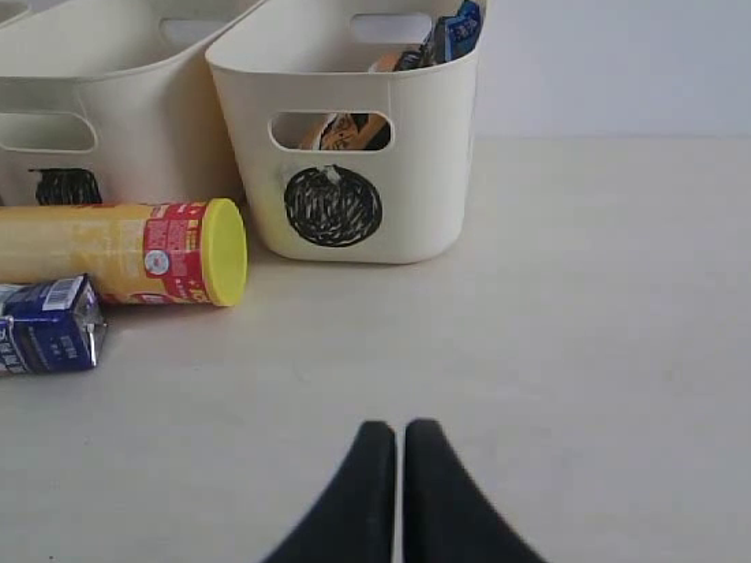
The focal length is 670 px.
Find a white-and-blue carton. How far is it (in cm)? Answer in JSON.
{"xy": [34, 328], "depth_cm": 38.3}
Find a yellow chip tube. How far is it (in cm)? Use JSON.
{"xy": [109, 250], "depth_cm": 42.1}
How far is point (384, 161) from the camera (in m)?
0.43
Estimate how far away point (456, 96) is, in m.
0.42
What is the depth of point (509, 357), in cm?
40.0
